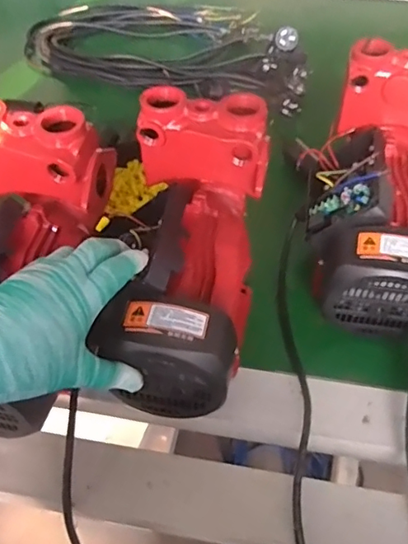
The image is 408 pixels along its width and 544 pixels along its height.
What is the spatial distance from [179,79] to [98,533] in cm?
91.7

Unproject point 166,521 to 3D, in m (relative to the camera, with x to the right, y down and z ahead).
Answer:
(-0.034, 0.222, 0.452)

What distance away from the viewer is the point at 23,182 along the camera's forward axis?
511mm

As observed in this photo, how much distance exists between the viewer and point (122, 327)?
0.423 m

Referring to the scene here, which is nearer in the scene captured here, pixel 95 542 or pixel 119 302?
pixel 119 302

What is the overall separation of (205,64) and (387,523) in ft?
2.423

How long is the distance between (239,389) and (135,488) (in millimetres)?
137

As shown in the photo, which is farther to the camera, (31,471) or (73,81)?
(73,81)

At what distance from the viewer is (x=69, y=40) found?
92.9 centimetres

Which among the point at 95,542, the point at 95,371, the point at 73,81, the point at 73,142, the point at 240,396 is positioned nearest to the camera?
the point at 95,371

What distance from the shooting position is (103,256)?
415 millimetres

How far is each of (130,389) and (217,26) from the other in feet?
2.457

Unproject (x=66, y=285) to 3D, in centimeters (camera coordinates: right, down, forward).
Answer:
(-10.2, 1.1, 39.0)

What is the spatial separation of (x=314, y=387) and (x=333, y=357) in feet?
0.282

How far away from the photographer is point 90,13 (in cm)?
98.0

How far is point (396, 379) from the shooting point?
561 mm

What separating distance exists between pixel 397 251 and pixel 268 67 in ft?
1.595

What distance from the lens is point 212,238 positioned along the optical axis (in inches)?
19.95

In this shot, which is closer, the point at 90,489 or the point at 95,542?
the point at 90,489

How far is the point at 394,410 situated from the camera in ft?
1.620

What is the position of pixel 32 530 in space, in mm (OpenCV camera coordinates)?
(-374, 565, 1113)

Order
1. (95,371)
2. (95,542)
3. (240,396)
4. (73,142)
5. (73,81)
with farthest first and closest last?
1. (95,542)
2. (73,81)
3. (240,396)
4. (73,142)
5. (95,371)

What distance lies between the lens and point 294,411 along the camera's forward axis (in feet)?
1.631
